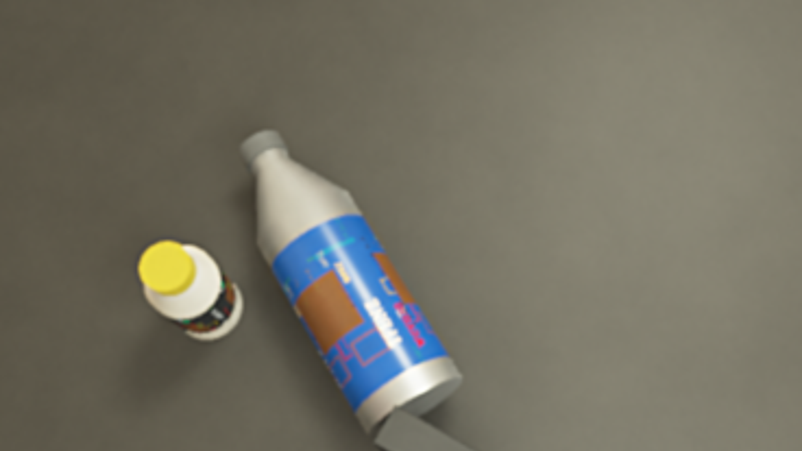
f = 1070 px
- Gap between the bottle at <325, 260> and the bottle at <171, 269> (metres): 0.028
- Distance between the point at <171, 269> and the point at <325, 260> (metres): 0.091
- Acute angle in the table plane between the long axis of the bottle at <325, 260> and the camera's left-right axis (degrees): 60
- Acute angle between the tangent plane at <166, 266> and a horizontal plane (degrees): 0
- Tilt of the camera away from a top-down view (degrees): 20
